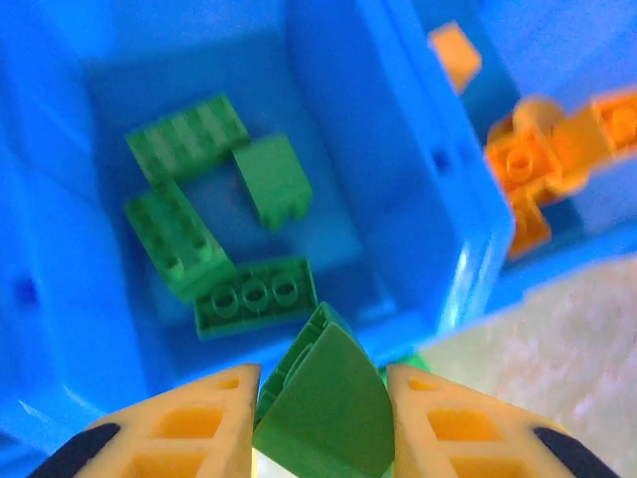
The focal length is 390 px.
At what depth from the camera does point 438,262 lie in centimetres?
15.6

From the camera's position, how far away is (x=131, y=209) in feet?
0.69

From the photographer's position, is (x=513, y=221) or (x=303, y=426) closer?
(x=303, y=426)

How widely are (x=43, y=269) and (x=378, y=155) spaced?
0.14m

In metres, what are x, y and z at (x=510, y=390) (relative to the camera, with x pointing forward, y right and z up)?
(0.238, 0.117, -0.093)

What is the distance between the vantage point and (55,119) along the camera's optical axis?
0.562 ft

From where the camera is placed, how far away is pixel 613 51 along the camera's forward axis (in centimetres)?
21.5

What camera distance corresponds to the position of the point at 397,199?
0.18m

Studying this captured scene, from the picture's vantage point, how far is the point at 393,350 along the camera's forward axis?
0.18 metres

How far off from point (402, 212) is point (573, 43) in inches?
6.65

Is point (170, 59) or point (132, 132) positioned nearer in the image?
point (132, 132)

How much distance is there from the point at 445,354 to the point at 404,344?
71 millimetres

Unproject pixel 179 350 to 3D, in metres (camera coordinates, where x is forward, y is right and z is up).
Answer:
(0.217, -0.077, -0.062)

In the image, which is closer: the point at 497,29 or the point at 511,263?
the point at 511,263

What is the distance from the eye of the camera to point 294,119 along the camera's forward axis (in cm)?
25.6

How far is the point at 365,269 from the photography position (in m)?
0.24

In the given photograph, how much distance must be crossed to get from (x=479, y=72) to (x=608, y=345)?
20.6 centimetres

